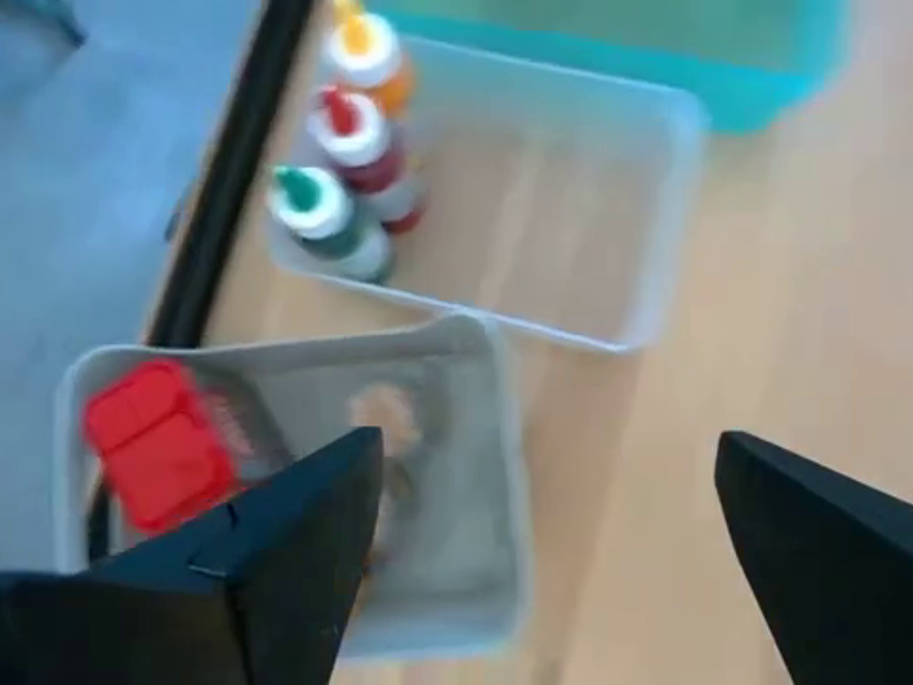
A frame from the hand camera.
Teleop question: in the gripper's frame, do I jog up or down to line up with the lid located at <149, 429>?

down

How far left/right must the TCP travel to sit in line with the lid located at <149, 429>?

left by 0.152 meters

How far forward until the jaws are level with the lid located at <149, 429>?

0.129 meters

